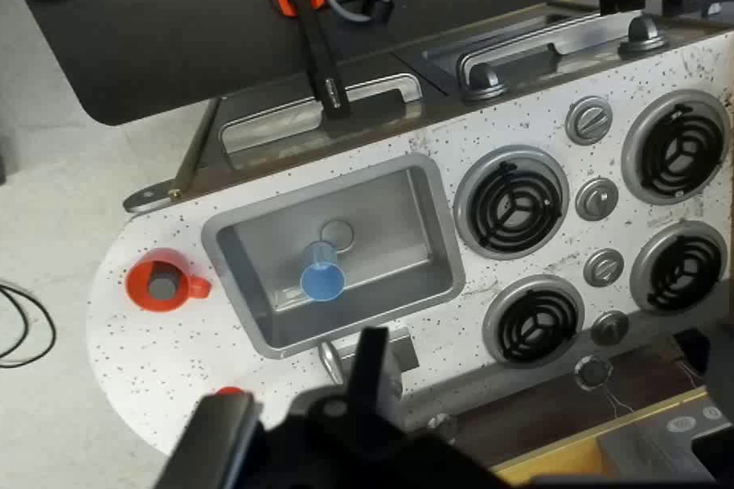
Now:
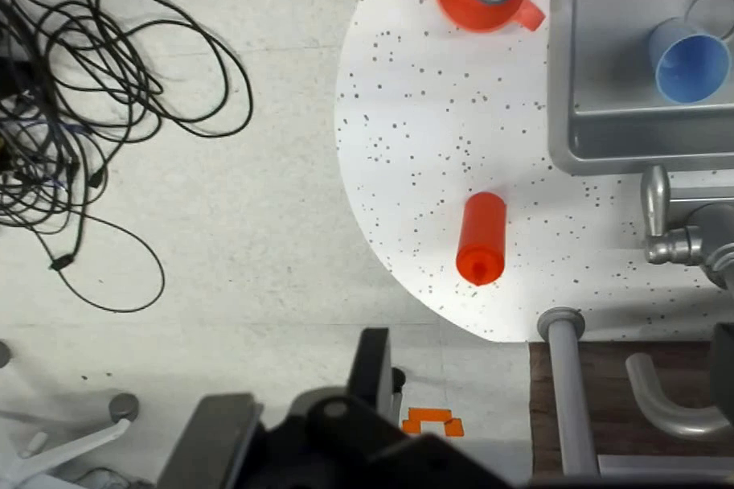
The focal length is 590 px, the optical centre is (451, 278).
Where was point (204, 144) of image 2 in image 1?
[15, 373]
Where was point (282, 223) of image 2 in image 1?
[112, 416]
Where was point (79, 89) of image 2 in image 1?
out of view
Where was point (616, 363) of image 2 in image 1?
hidden
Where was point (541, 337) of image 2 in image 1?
hidden
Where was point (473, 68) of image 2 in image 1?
[183, 319]
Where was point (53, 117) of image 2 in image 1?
out of view
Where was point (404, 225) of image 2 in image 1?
[176, 425]
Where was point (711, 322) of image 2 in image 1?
[418, 414]
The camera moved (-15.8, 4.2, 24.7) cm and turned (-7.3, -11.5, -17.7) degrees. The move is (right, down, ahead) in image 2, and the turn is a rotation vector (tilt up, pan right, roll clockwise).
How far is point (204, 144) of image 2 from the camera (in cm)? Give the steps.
Same point in image 1: (15, 373)
Lens distortion: small
Without the rotation = (15, 373) rotated by (7.3, 11.5, 17.7) degrees = (178, 187)
Disparity in y = 187 - 144 = 43 px
Pixels from centre = 187 - 278 = -91 px
Depth = (focal length * move down - pixels from centre * move ahead) / disparity = (590 * 4.2 - (-91) * 24.7) / 43 = (2478 - (-2247.7)) / 43 = 4725.7 / 43 = 109.9 cm
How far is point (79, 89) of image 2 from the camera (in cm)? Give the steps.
Same point in image 1: out of view, so can't triangulate
Depth: about 103.7 cm
